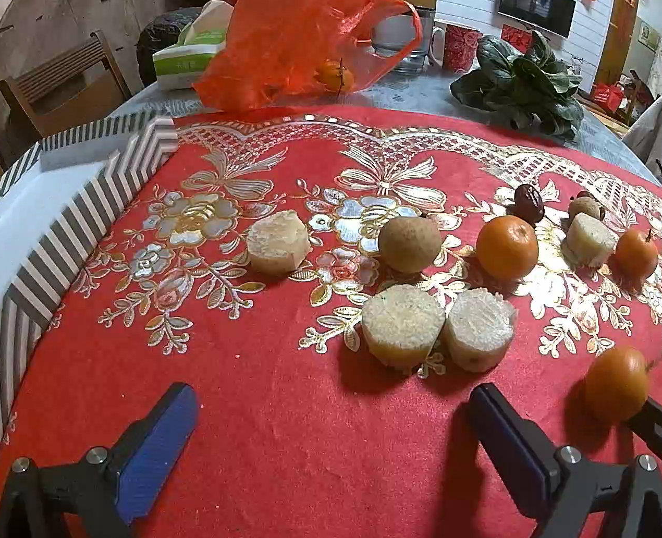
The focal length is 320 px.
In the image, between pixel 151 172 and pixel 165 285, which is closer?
pixel 165 285

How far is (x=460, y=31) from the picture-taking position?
0.36m

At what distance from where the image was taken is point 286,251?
0.14 m

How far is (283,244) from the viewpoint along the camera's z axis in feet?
0.46

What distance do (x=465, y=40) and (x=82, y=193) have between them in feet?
1.70

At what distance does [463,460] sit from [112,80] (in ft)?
3.48

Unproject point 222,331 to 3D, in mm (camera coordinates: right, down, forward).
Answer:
(-46, 26, 127)

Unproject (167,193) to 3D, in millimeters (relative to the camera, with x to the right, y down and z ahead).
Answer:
(-111, -53, 194)

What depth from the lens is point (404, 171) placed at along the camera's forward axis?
0.669ft

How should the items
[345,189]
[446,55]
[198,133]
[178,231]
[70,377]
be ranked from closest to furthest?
[70,377], [178,231], [345,189], [198,133], [446,55]

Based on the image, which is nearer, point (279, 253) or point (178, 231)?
point (279, 253)

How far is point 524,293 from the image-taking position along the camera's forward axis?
0.14 m

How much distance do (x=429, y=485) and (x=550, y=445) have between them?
4.5 centimetres

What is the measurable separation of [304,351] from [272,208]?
90 millimetres

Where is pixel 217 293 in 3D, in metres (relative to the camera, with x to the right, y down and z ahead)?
(-0.052, 0.011, 0.140)

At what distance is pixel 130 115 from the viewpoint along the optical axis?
0.692 feet

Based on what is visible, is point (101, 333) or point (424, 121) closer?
point (101, 333)

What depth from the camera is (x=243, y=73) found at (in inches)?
10.09

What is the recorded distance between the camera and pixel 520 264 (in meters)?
0.13

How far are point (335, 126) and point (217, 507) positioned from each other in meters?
0.26

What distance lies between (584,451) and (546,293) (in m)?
0.08

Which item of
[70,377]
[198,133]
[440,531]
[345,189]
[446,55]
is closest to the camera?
[440,531]

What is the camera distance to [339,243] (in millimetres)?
160
